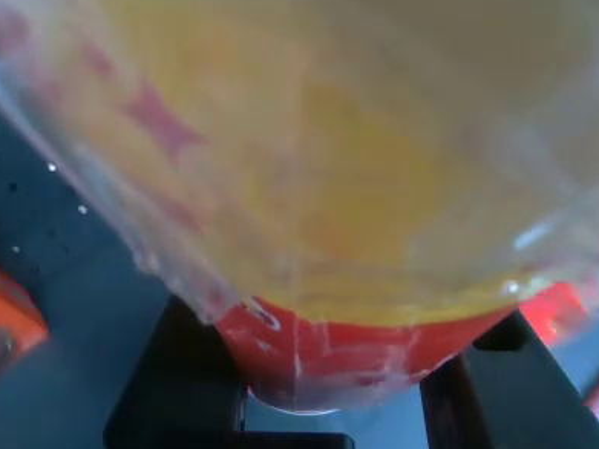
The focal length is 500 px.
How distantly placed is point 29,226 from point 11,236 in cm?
1.2

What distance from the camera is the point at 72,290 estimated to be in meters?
0.340

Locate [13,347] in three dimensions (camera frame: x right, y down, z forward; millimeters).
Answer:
(-180, 77, 306)

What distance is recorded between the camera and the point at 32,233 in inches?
12.28

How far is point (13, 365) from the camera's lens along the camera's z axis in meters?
0.314

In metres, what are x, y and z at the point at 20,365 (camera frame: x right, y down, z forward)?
(-0.180, 0.091, 0.314)

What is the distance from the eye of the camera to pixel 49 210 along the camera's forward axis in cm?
30.9

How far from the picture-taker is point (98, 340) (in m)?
0.325

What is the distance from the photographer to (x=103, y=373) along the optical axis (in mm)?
315

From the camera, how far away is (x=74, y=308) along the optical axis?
0.334m

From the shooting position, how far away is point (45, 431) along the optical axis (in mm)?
297

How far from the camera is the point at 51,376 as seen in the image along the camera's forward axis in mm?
312

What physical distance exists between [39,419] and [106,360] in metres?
0.051

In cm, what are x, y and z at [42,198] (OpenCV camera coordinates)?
(-15.8, -1.6, 30.0)
